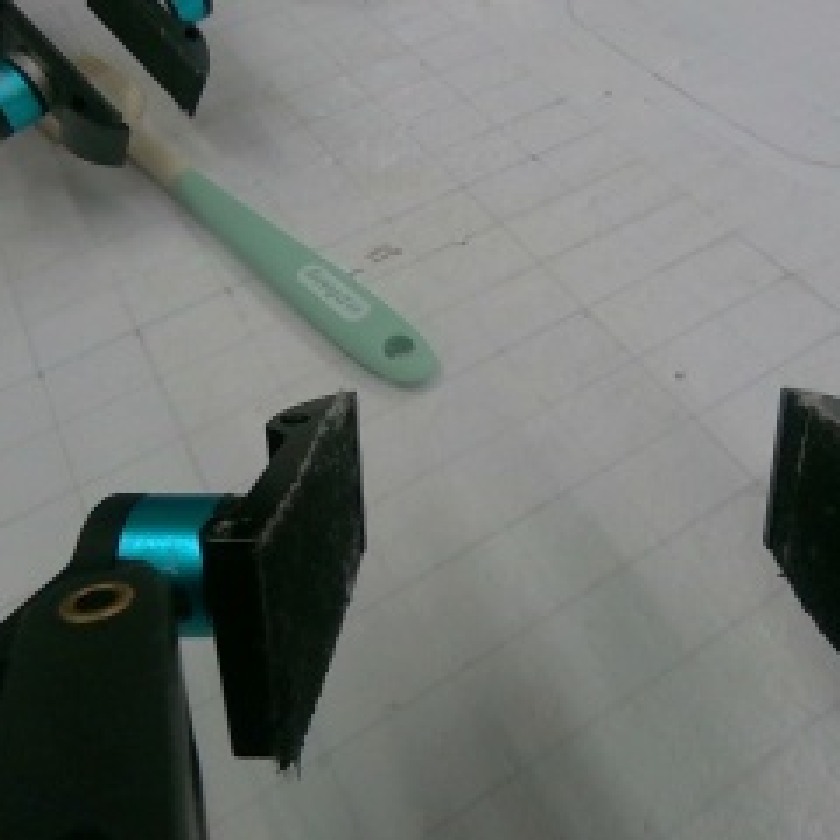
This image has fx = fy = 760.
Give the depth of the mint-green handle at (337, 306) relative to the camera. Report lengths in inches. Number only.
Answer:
7
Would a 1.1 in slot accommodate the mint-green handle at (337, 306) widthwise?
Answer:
yes
